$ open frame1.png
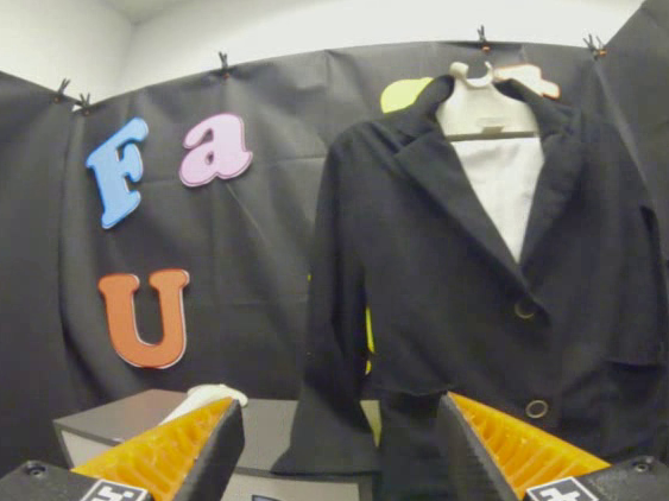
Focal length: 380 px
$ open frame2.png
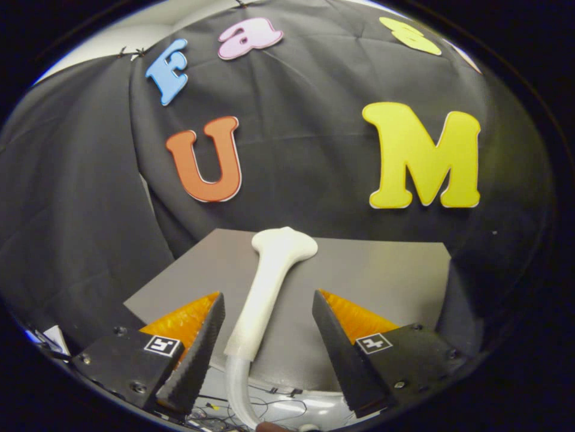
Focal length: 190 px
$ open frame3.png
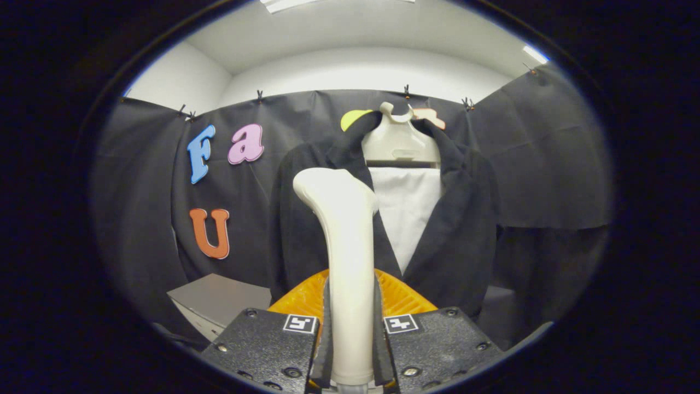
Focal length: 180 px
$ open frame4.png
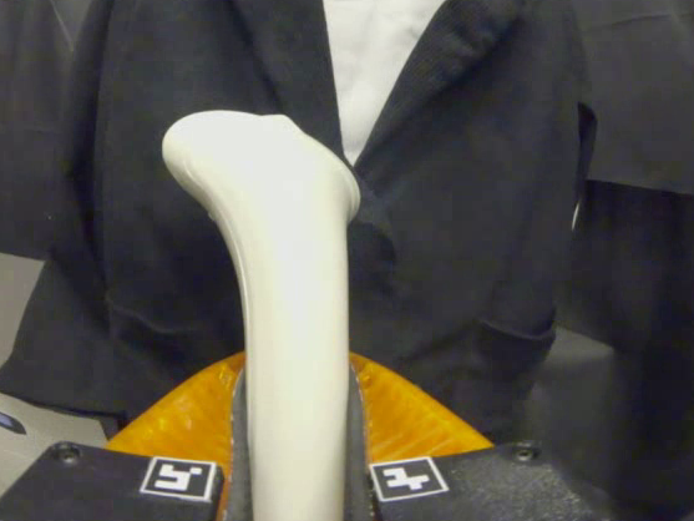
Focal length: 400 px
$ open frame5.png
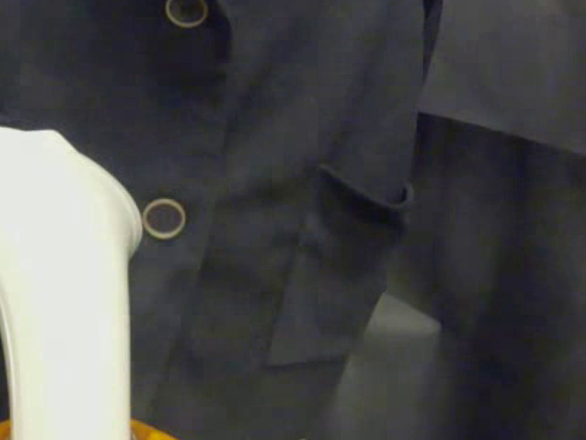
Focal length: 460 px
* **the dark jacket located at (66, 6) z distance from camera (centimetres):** 18
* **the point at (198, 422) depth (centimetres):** 27
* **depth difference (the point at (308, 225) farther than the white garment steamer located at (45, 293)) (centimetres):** 18
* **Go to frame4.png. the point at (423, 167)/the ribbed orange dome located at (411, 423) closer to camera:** ribbed orange dome located at (411, 423)
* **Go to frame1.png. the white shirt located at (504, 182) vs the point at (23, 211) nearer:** white shirt located at (504, 182)
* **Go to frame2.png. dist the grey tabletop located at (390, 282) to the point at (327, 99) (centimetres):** 46
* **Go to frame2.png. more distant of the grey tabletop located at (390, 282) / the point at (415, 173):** point at (415, 173)
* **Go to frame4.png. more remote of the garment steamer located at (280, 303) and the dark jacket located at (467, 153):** dark jacket
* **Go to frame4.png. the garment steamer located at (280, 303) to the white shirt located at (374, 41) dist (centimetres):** 22
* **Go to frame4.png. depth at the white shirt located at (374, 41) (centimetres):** 23
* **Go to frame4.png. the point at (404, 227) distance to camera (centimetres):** 25
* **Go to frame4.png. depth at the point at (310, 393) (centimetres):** 11
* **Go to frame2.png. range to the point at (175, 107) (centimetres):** 46
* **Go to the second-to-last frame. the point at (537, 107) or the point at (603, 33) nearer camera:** point at (537, 107)
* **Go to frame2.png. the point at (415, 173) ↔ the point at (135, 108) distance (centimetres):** 95
